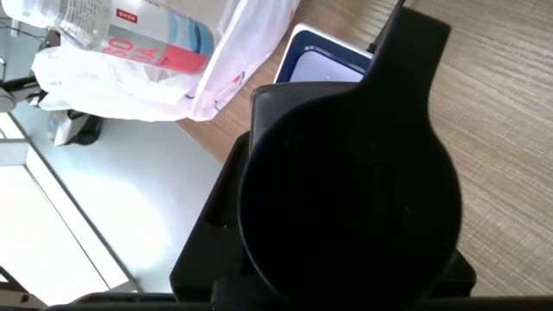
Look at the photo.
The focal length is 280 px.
Not the pixel distance, the real one: how far is the spot at (90,271) from the scanner at pixel (319,63), in millimeters? A rough figure will do. About 2080 millimeters.
The spot at (186,47) closer than 420 millimeters to the lens? Yes or no? Yes.
Is it the spot at (90,271) or the scanner at pixel (319,63) that's farther from the camera? The spot at (90,271).
Is the spot at (480,19) less than 80 millimeters from the camera? Yes or no? No.
how far is it the spot at (76,29) to the spot at (16,146)
Answer in millimeters. A rough figure will do. About 2705 millimeters.
So how far away from us is the spot at (505,176) in this picture, in millimeters? A rough figure will do. About 200 millimeters.
Depth reading at the spot at (76,29), in millimeters? A rough figure will do. About 202 millimeters.
